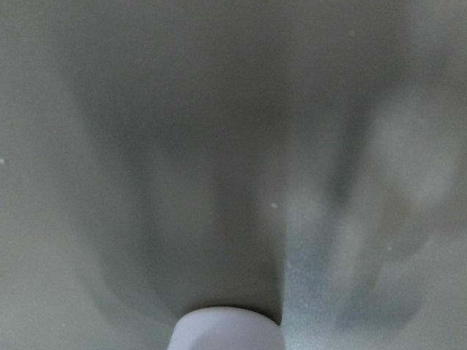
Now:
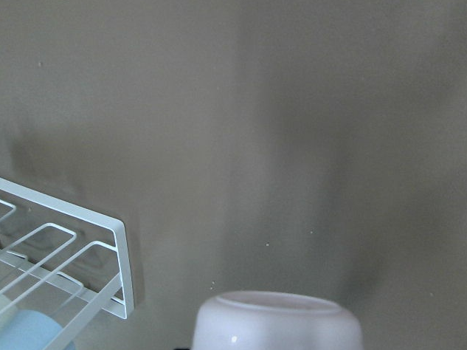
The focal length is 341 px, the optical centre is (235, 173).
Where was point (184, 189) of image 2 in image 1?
out of view
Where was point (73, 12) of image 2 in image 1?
out of view
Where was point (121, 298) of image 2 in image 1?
out of view
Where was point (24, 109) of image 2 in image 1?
out of view
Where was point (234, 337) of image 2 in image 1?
moved
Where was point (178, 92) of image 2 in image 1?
out of view
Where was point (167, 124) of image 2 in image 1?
out of view
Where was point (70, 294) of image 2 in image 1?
out of view
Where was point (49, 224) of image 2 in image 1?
out of view
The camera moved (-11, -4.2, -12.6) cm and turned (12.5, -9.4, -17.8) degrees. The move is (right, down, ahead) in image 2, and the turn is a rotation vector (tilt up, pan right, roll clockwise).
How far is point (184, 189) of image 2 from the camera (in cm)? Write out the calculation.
In image 1: out of view, so can't triangulate
Depth ~ 27.6 cm
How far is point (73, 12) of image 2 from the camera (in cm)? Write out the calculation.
In image 1: out of view, so can't triangulate
Depth ~ 24.1 cm
